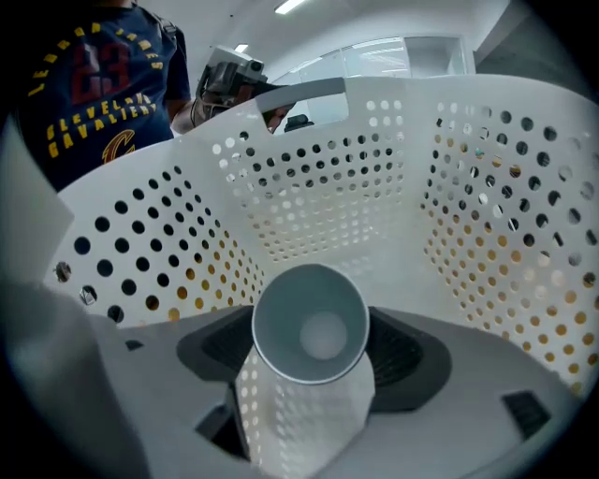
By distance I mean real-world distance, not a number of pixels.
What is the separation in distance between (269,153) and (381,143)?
0.368ft

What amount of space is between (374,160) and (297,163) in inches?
3.22

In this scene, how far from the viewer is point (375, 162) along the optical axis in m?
0.131

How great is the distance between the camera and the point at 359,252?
0.227 m

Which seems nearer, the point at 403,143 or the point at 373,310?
the point at 373,310

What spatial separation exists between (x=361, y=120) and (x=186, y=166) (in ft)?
0.540

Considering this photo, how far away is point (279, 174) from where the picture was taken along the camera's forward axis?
0.132 meters

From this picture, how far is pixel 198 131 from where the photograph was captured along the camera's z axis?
0.296 ft

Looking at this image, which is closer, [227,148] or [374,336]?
[374,336]

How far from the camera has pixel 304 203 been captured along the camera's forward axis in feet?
0.521

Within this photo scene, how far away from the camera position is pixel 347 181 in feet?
0.475

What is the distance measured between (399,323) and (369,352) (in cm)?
3.2

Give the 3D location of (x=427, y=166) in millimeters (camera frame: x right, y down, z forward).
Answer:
(138, -83, 120)

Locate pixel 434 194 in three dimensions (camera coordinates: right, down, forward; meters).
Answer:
(0.157, -0.055, 0.133)

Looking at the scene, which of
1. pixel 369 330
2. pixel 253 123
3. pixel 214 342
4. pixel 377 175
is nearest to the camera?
pixel 214 342

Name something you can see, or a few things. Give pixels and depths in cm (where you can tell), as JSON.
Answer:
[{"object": "basket wall", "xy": [328, 188], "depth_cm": 14.9}, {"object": "cup", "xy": [311, 323]}]

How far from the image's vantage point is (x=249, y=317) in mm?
77

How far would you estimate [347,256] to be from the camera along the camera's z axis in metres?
0.229
